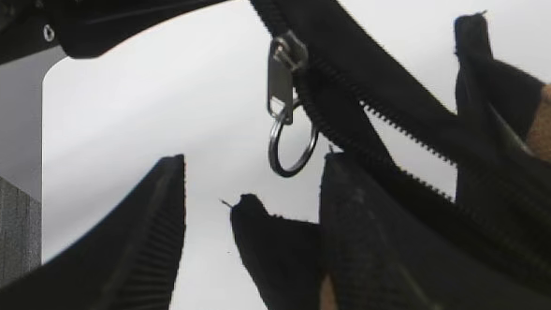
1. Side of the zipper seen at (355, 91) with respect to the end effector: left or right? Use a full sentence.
With respect to the fingers, the zipper seen at (355, 91) is located on the right.
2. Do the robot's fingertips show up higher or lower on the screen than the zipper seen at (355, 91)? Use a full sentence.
In the image, the robot's fingertips appear lower than the zipper seen at (355, 91).
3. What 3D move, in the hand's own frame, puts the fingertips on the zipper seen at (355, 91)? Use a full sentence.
Using the gripper's own axes, the move from the fingertips to the zipper seen at (355, 91) is 2.6 cm right, 2.7 cm up and 0.5 cm forward.
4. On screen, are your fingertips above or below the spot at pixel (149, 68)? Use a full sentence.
The fingertips appear below the spot at pixel (149, 68) in the camera image.
